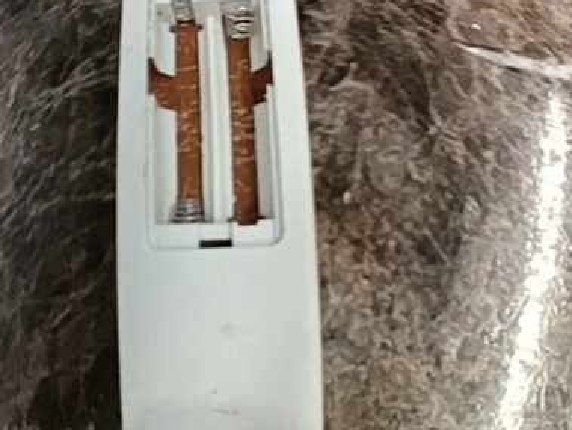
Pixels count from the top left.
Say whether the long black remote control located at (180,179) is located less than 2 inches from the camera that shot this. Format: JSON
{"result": null}
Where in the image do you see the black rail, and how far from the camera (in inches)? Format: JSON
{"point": null, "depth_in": null}
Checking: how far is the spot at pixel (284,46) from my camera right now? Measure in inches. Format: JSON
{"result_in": 3.8}
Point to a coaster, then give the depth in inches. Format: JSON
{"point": null, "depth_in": null}
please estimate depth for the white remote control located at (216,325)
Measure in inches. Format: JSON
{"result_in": 3.4}
